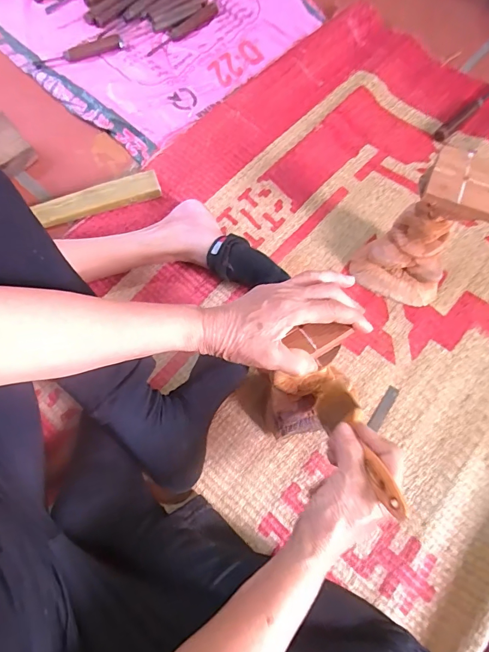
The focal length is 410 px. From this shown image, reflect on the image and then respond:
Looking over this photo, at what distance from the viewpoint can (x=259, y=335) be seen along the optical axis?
363mm

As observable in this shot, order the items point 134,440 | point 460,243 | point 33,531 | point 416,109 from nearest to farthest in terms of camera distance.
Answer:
point 33,531, point 134,440, point 460,243, point 416,109

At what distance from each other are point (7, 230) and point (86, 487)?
0.889ft

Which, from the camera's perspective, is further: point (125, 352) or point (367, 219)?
point (367, 219)

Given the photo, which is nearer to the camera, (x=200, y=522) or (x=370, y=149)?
(x=200, y=522)

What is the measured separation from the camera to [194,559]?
15.84 inches

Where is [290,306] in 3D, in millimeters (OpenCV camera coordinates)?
(40, -17, 372)

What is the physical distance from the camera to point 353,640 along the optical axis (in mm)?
347

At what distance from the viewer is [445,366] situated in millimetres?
566

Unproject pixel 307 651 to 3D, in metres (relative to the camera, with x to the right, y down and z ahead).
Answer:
(0.051, 0.266, 0.330)

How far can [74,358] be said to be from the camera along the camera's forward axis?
327 millimetres

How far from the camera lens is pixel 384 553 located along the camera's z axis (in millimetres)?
478

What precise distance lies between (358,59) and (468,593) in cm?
81.1

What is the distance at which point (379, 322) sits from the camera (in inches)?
23.10

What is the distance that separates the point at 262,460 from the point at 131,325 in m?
0.266

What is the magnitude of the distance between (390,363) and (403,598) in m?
0.274

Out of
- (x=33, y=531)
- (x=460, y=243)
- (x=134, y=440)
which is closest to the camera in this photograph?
(x=33, y=531)

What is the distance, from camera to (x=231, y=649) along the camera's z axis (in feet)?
0.941

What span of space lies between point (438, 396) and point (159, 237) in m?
0.420

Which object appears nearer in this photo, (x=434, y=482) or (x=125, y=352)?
(x=125, y=352)

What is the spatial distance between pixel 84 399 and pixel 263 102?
571 millimetres

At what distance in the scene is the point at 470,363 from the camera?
566mm

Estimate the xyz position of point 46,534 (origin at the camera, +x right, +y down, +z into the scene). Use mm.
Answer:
(-174, 183, 344)
